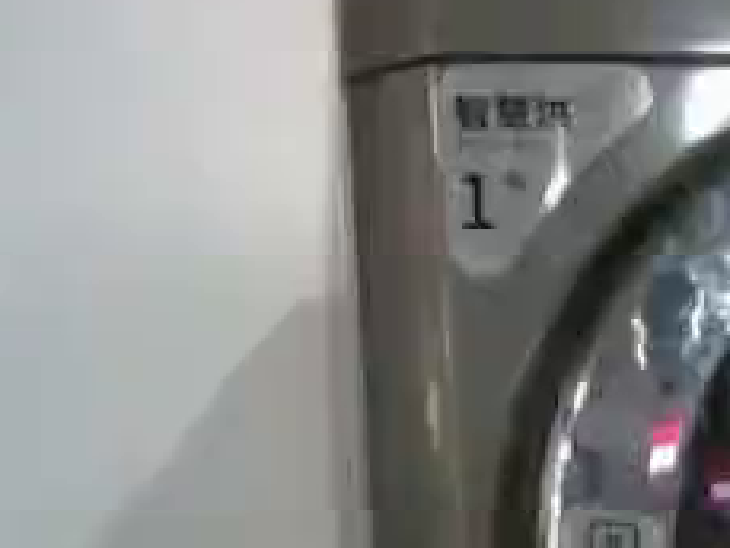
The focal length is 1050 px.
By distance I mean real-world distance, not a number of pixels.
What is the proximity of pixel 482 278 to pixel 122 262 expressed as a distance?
903mm

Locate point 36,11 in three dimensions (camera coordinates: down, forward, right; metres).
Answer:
(-0.326, 1.488, -0.398)

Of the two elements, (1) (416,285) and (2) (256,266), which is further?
(2) (256,266)

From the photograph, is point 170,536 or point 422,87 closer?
point 422,87

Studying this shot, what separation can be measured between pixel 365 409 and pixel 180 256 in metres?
0.859

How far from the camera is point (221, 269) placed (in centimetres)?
140.2

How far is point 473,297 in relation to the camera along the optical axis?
1.847 ft

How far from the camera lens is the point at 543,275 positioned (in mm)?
567

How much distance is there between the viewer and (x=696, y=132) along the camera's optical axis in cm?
59.2

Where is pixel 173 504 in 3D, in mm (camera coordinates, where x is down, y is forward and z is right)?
(279, 1315, -221)

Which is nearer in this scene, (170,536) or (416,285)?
(416,285)

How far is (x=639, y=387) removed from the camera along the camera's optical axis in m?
0.557

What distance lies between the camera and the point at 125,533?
130.4 centimetres

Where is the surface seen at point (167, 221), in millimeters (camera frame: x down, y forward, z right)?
(-62, 1417, -236)

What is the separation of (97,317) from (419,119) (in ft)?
2.847

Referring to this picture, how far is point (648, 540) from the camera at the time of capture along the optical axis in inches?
20.94

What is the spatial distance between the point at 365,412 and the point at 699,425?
18.5cm

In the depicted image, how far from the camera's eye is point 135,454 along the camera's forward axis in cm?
133.1

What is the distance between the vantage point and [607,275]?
57.3cm

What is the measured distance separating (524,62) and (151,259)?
2.884 ft

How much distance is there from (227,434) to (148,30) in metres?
0.541
